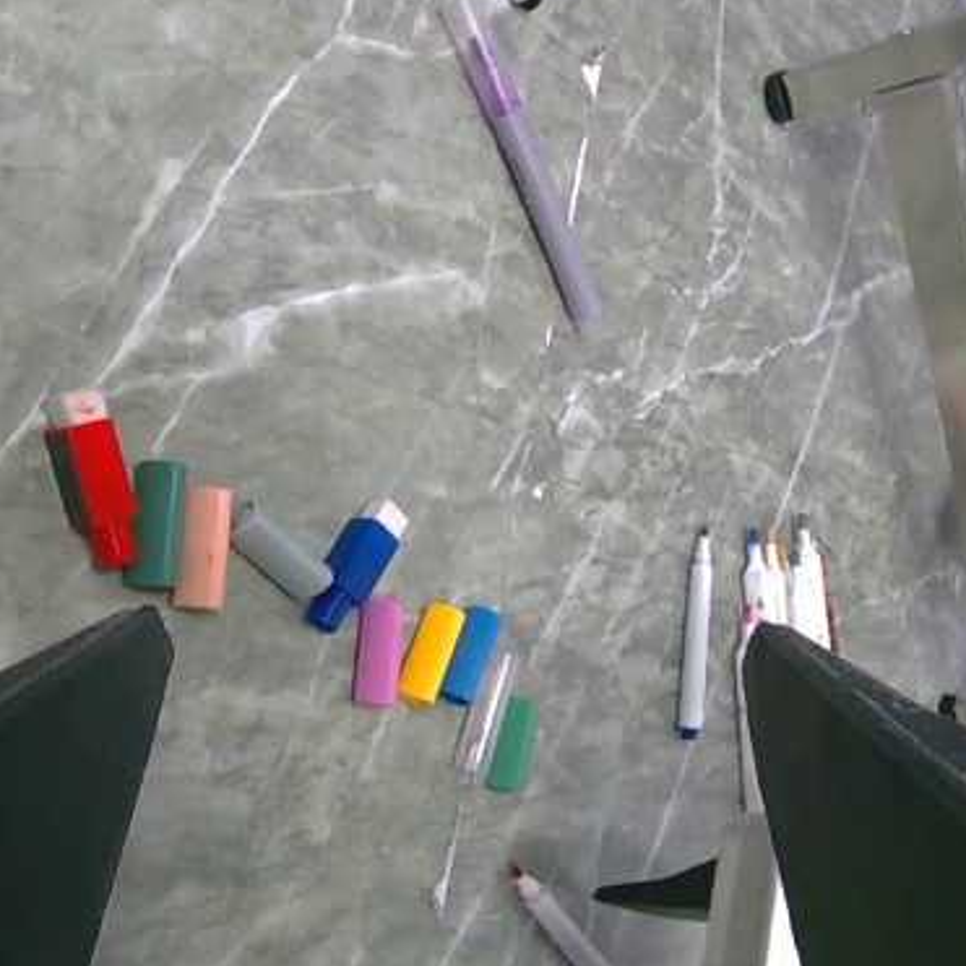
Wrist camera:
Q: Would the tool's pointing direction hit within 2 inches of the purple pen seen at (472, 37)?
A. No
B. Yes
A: B
